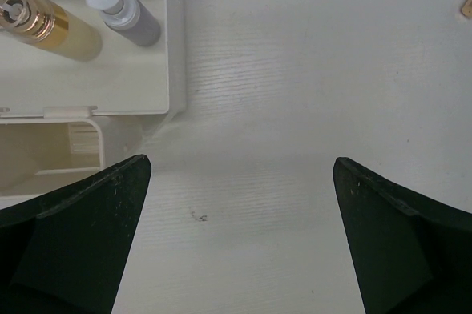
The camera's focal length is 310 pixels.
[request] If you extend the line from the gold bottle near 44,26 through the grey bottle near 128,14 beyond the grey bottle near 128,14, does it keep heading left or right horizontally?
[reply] right
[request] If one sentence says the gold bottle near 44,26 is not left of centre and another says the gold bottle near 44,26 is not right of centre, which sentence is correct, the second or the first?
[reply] the second
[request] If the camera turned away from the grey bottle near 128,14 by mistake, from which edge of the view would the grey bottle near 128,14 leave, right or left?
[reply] left
